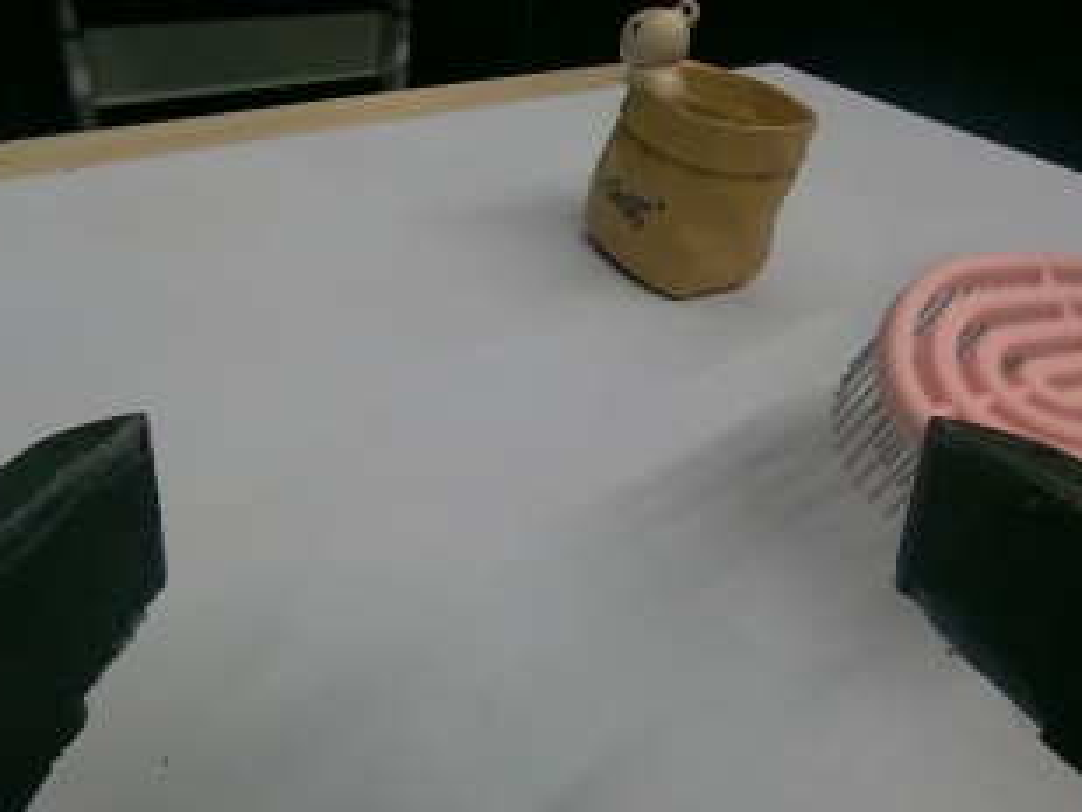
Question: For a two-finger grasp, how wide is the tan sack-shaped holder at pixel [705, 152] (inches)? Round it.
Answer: 3 inches or so.

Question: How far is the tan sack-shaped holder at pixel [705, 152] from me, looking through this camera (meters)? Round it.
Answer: Estimated at 0.29 meters.

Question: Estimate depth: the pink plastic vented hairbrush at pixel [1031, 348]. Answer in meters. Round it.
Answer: It's about 0.18 meters away.

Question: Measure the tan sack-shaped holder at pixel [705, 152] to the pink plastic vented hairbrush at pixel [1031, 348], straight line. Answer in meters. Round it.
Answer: roughly 0.14 meters

